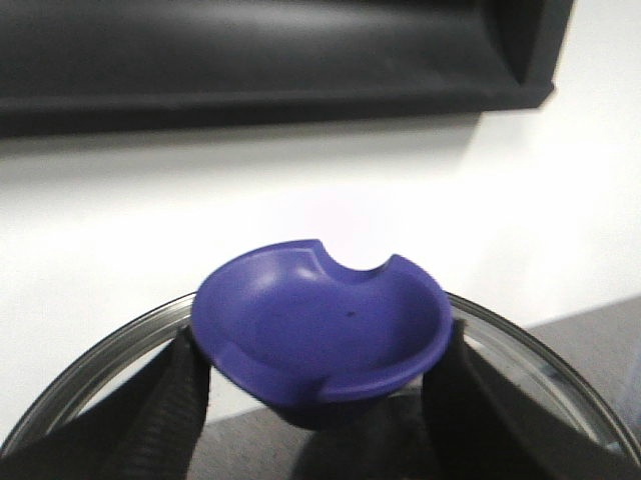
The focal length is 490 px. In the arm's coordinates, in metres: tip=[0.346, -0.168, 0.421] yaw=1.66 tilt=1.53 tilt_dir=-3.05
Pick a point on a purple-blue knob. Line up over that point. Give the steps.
Purple-blue knob: pixel (323, 335)
Spot straight below the gripper: (319, 360)
Error right in the image: about 0.000 m
Error up in the image: about 0.003 m
Image right, in the arm's axes = (cos(yaw), sin(yaw)) = (cos(1.66), sin(1.66)) = (-0.089, 0.996)
Image up, in the arm's axes = (-sin(yaw), cos(yaw)) = (-0.996, -0.089)
Move = error right * image right + error up * image up = 0.000 * (-0.089, 0.996) + 0.003 * (-0.996, -0.089) = (-0.003, 0.000) m
New position = tip + move = (0.346, -0.168) + (-0.003, 0.000) = (0.343, -0.168) m
Distance to move = sqrt((-0.003)^2 + 0.000^2) = 0.003 m
Already lined up (within 0.02 m)? 0.003 < 0.02, so yes
